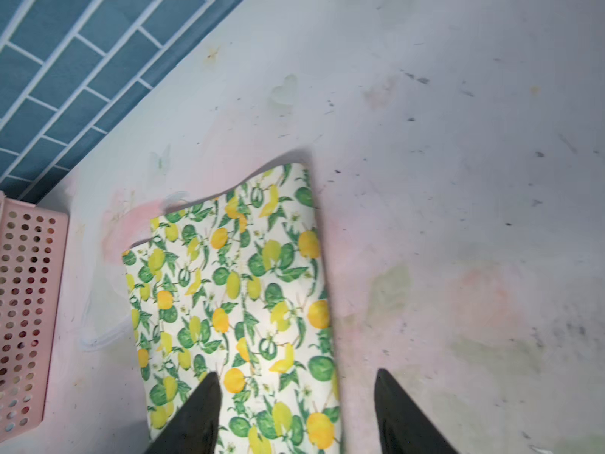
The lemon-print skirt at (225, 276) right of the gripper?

nope

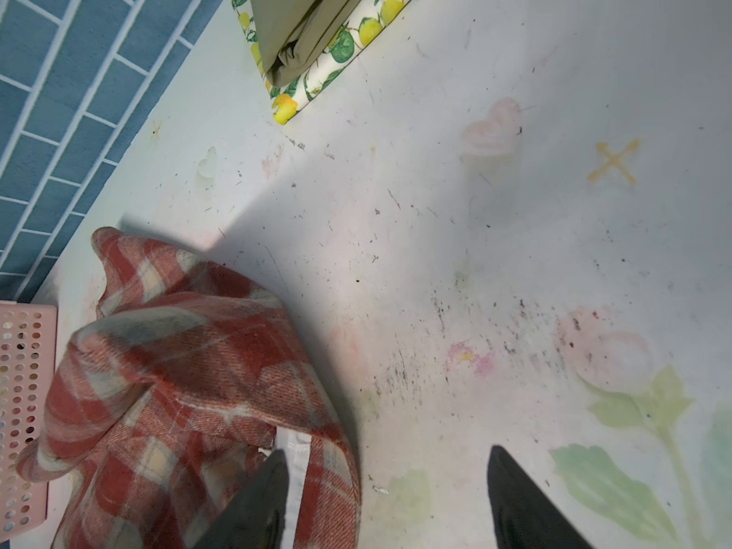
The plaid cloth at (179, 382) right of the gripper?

nope

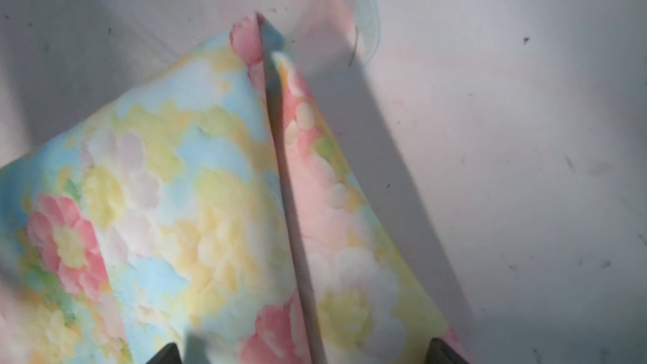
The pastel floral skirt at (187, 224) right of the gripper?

nope

